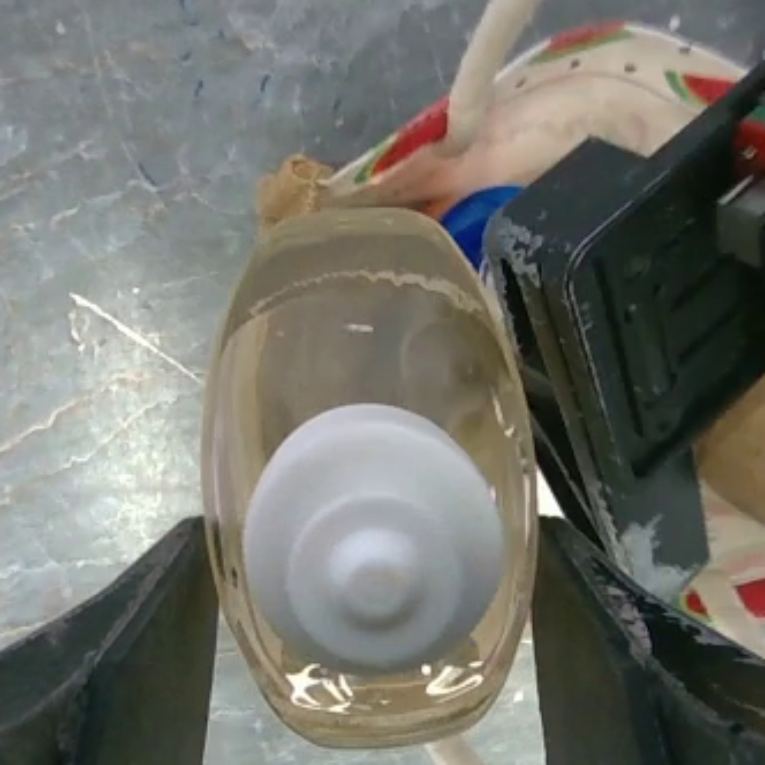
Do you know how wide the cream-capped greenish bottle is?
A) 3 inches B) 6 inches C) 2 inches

C

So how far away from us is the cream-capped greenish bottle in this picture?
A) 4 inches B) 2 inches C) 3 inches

A

